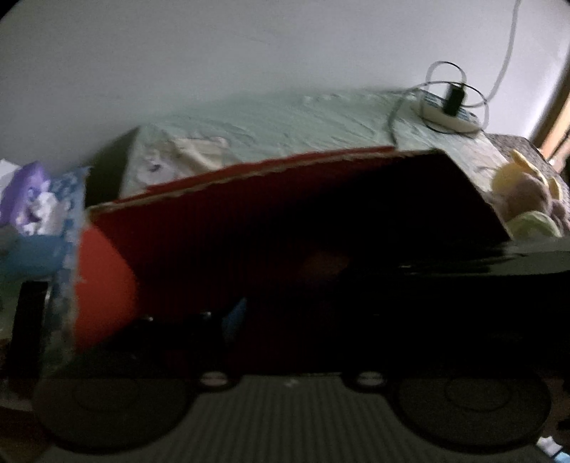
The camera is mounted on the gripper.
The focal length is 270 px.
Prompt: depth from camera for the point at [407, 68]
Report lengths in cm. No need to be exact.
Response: Approximately 50 cm

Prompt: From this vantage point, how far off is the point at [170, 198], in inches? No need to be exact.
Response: Approximately 6 in

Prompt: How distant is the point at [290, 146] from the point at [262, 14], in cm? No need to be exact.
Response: Approximately 26 cm

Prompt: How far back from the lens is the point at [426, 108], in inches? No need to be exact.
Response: Approximately 19 in

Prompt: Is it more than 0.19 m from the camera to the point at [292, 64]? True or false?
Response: True

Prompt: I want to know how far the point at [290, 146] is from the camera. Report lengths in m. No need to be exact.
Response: Approximately 0.40 m

